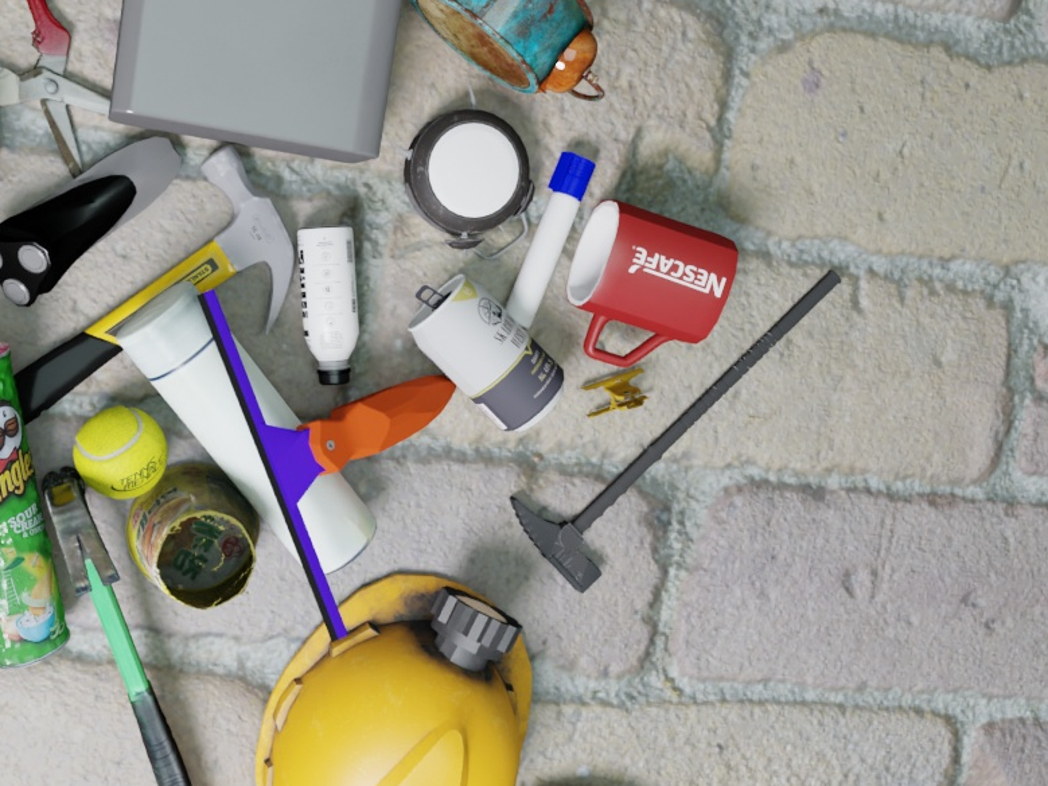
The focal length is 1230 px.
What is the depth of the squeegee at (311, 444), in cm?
87.6
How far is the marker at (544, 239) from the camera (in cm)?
93.4
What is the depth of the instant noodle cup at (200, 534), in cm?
87.4
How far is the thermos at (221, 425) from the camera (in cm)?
87.6
